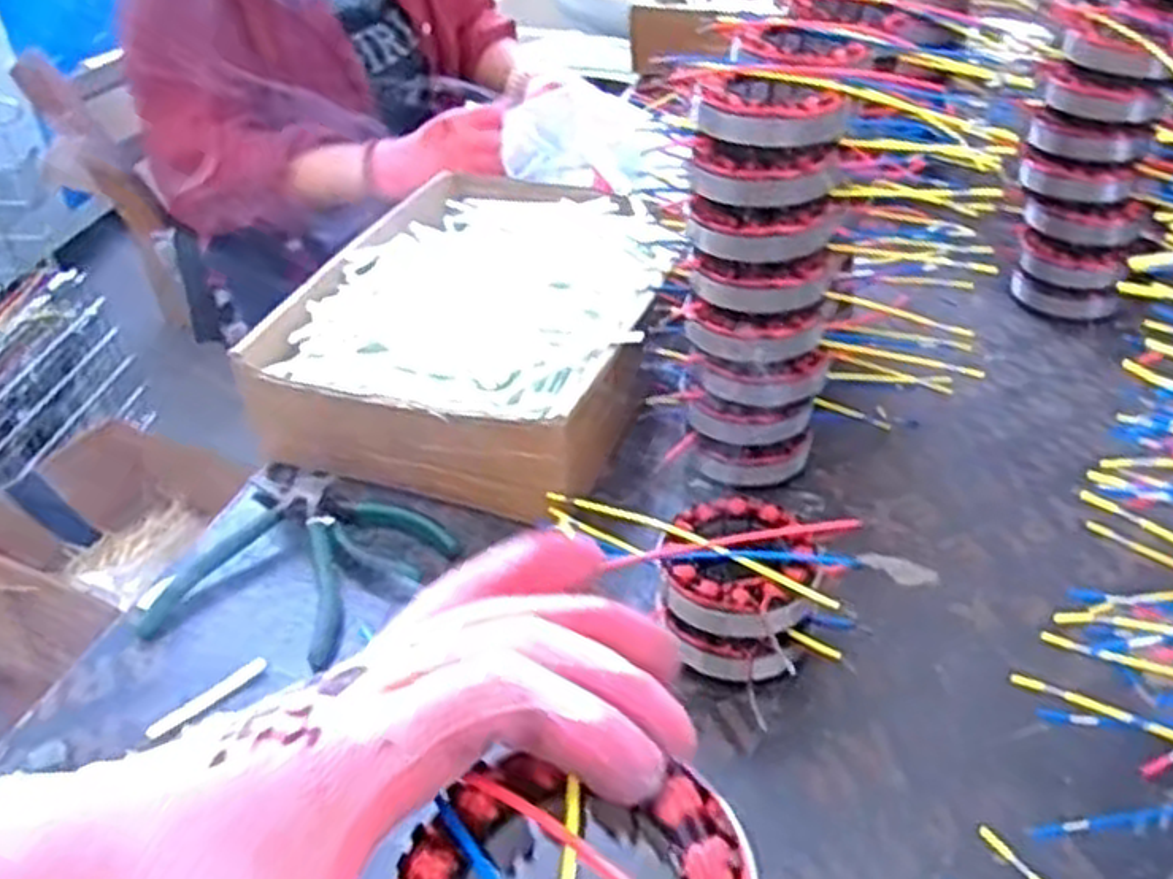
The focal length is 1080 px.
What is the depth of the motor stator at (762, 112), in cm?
61.6
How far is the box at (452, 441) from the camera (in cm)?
80.6
